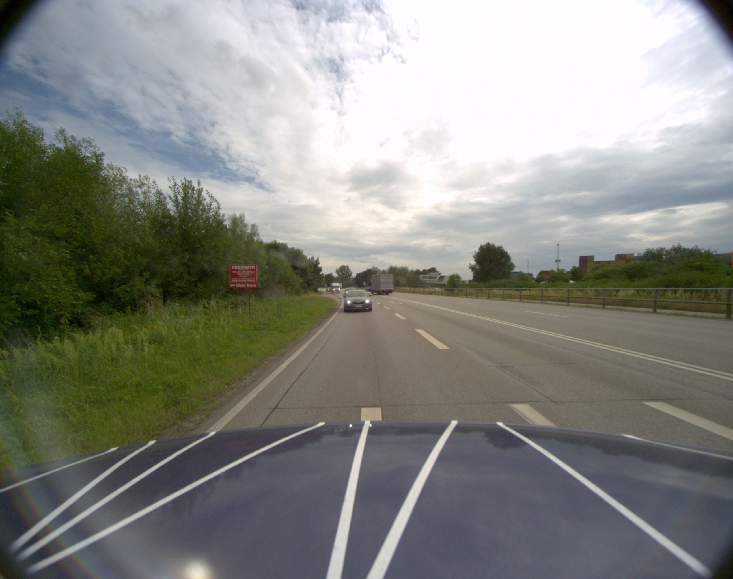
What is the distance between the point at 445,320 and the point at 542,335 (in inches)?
178

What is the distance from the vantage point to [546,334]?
8295 mm

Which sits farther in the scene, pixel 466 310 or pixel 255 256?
pixel 255 256

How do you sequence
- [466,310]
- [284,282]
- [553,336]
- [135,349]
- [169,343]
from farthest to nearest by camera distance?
[284,282] > [466,310] > [553,336] > [169,343] > [135,349]

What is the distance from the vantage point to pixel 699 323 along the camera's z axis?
9.43m

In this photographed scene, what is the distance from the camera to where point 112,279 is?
420 inches

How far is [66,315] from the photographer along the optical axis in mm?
8124

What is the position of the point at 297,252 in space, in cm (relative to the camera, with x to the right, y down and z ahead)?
(-1175, -665, 4292)

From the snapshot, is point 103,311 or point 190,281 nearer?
point 103,311

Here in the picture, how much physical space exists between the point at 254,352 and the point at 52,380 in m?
3.25

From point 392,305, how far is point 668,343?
16.8 m

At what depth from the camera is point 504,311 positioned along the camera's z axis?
589 inches

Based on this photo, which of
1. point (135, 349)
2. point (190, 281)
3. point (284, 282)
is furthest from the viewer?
point (284, 282)

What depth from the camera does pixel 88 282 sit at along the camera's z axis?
11.1 metres

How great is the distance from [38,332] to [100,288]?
2858 millimetres

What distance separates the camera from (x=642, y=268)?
3564cm

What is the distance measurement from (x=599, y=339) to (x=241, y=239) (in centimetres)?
2105

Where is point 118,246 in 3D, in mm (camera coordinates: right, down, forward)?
(-10854, -1973, 11201)

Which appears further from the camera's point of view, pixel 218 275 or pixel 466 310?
pixel 466 310

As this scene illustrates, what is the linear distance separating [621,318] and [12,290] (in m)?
20.2

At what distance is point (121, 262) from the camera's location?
430 inches

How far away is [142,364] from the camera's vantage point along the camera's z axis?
473 cm

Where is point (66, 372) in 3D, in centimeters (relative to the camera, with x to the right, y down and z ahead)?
(-444, 117, 379)
